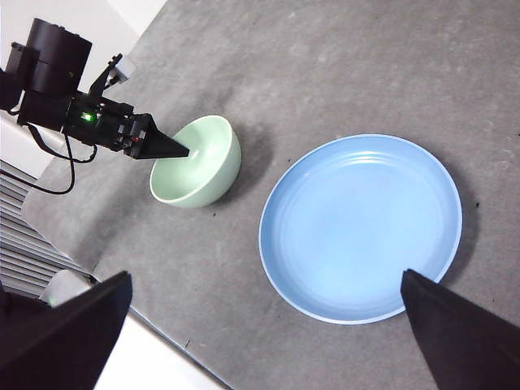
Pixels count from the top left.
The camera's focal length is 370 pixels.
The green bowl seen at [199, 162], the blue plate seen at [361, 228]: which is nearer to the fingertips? The blue plate
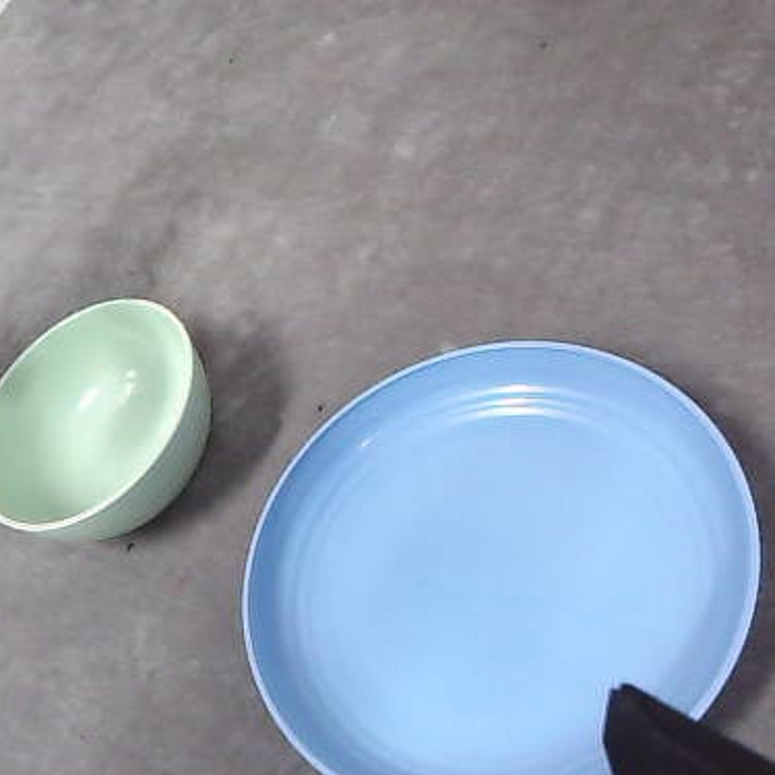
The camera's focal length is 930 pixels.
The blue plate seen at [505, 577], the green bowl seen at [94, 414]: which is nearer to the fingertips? The blue plate
